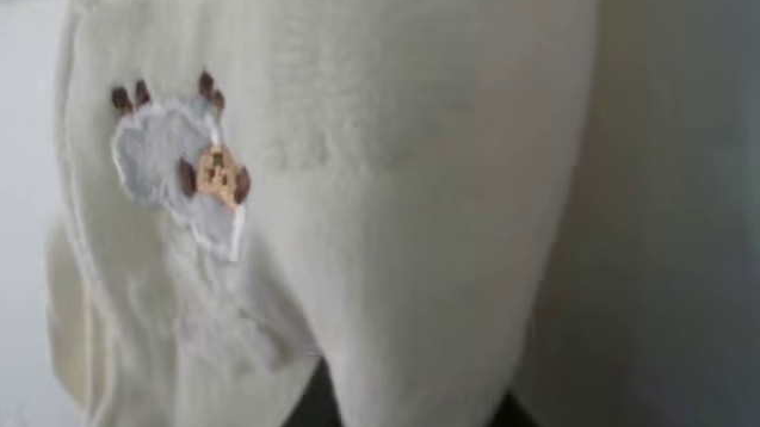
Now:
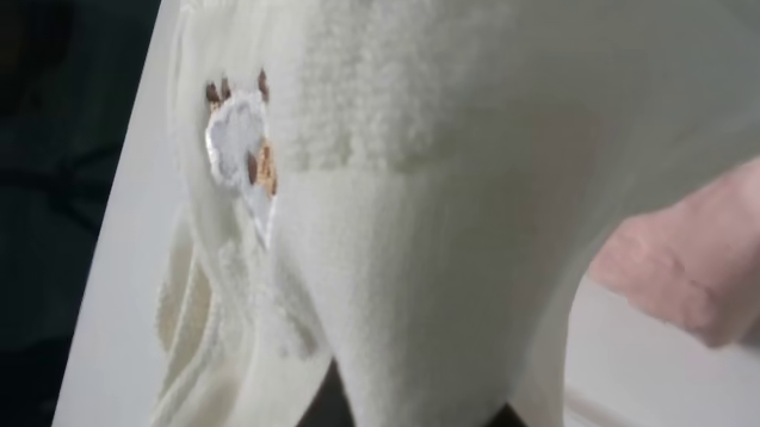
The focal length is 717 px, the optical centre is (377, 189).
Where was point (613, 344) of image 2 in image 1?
out of view
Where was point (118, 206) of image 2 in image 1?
out of view
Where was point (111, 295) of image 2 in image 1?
out of view
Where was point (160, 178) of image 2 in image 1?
out of view
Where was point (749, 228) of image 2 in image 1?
out of view
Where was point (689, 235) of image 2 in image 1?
out of view
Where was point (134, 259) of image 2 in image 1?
out of view
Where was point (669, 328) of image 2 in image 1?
out of view
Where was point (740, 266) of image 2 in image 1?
out of view
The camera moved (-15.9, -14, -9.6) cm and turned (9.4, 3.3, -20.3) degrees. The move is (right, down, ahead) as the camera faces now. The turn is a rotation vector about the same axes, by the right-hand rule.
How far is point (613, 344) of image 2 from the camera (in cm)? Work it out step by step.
In image 1: out of view, so can't triangulate
Estimated depth ≈ 30.8 cm
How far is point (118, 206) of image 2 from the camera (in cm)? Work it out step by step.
In image 1: out of view, so can't triangulate
Estimated depth ≈ 69.5 cm
